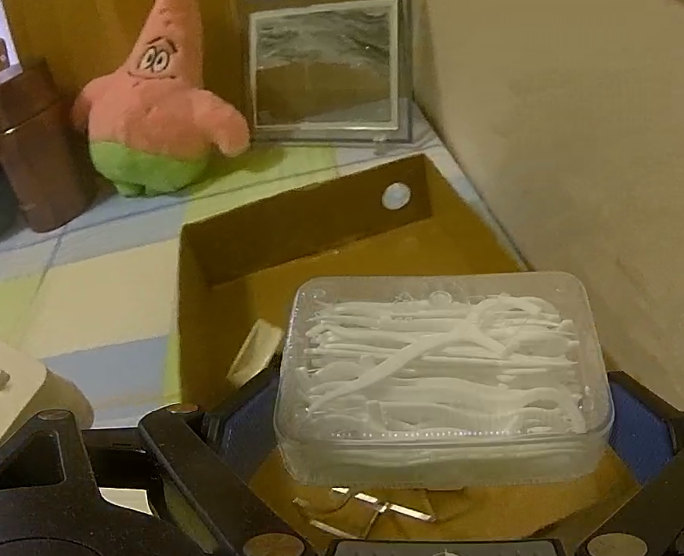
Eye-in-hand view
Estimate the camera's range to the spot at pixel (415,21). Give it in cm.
I'd estimate 63.2 centimeters.

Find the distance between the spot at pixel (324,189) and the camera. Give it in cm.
I'd estimate 47.7 centimeters.

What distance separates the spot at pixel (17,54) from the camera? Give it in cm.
Estimated at 63.7 centimeters.

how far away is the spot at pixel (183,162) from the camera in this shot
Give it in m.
The camera is 0.626 meters from the spot at pixel (183,162).

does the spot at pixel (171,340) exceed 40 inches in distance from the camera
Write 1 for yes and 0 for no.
0

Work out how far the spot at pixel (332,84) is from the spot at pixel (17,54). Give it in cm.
It comes to 42.2 centimeters.

